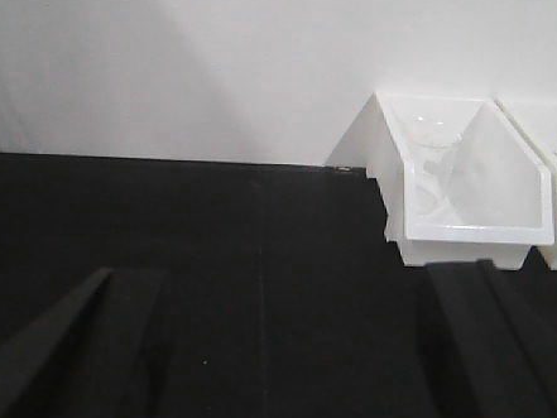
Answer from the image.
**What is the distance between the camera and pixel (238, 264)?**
648 mm

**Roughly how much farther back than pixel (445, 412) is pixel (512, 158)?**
579 mm

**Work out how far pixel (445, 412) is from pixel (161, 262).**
562 mm

